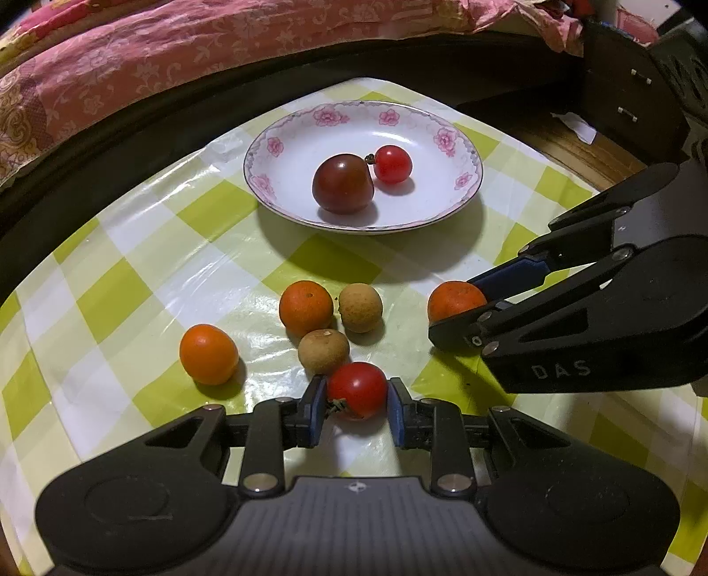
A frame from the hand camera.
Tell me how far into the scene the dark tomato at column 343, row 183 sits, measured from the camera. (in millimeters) 198 mm.
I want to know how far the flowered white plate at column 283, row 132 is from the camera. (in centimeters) 25 cm.
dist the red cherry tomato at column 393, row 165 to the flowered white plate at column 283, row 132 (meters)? 0.11 m.
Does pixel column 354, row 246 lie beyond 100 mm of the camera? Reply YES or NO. YES.
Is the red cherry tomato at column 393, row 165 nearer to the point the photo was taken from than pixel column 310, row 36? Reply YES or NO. YES.
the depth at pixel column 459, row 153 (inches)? 9 in.
